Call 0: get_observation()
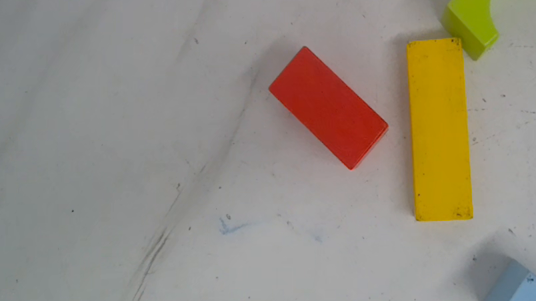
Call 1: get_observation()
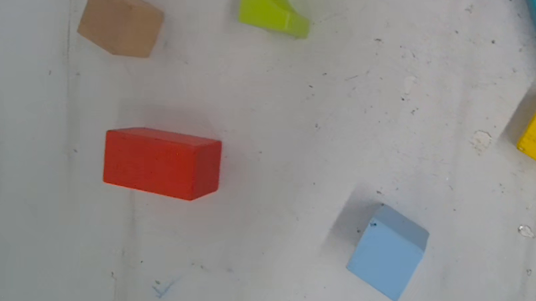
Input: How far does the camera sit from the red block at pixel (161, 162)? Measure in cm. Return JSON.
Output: {"answer_cm": 24.7}
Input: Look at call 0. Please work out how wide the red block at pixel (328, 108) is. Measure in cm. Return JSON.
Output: {"answer_cm": 2.9}
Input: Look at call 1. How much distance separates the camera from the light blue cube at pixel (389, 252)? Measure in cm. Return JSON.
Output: {"answer_cm": 21.8}
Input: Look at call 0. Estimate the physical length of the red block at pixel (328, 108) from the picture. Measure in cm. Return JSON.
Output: {"answer_cm": 5.8}
